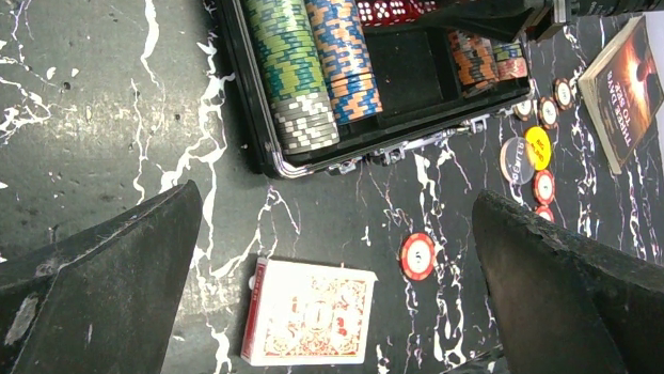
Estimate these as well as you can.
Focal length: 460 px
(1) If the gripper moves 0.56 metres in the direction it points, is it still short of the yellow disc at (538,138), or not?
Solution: no
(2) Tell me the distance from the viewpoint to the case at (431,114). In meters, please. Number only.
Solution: 0.386
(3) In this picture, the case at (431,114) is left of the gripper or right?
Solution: right
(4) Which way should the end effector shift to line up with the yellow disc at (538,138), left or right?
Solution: right
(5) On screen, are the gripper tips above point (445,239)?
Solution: yes
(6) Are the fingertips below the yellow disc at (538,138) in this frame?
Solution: yes
